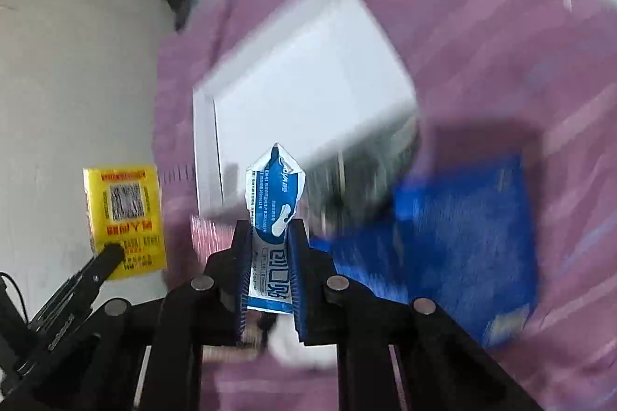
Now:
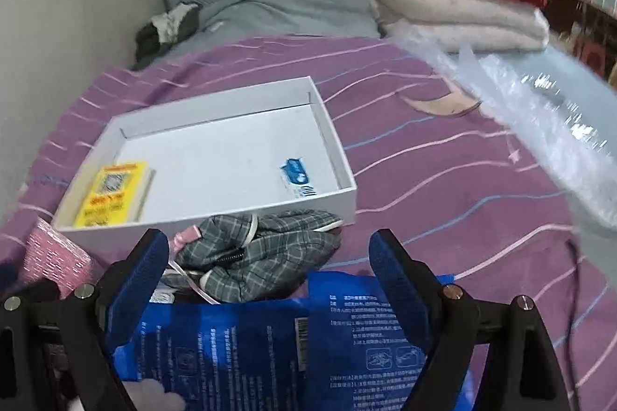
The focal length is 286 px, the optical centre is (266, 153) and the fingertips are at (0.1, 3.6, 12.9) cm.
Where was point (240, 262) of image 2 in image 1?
[344, 201]
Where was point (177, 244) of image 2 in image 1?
[298, 205]
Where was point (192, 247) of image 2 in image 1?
[310, 205]
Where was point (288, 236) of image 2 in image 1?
[372, 167]
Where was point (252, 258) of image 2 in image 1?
[351, 195]
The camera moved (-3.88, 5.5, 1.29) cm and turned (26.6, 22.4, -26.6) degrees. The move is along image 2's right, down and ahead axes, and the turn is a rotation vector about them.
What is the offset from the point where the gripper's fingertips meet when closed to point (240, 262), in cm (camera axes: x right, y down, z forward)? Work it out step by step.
Same point in image 1: (344, 201)
Lens distortion: small
Without the rotation = (344, 201) rotated by (-26.6, -22.4, 26.6) degrees = (164, 367)
Shift in y = 367 - 262 = 105 px
Pixels from centre = 367 - 153 = 214 px
Depth = (focal length * move down - pixels from centre * move ahead) / shift = (286 * 5.5 - 214 * 1.29) / 105 = (1573 - 276.06) / 105 = 1296.94 / 105 = 12.4 cm
Right of the camera: about -1.2 cm
Down from the camera: about 4.9 cm
Offset = (right, down, depth) - fingertips = (-1.2, 4.9, 12.4) - (0.1, 3.6, 12.9) = (-1.3, 1.3, -0.5) cm
Between the fingers? maybe
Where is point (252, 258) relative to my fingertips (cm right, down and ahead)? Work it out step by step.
Same point in image 1: (351, 195)
Lens distortion: small
Without the rotation = (351, 195) rotated by (-26.6, -22.4, 26.6) degrees = (176, 361)
Shift in y = 361 - 258 = 103 px
Pixels from centre = 361 - 153 = 208 px
Depth = (focal length * move down - pixels from centre * move ahead) / shift = (286 * 5.5 - 208 * 1.29) / 103 = (1573 - 268.32) / 103 = 1304.68 / 103 = 12.7 cm
Right of the camera: about -0.7 cm
Down from the camera: about 4.8 cm
Offset = (right, down, depth) - fingertips = (-0.7, 4.8, 12.7) - (0.1, 3.6, 12.9) = (-0.8, 1.2, -0.2) cm
Between the fingers? maybe
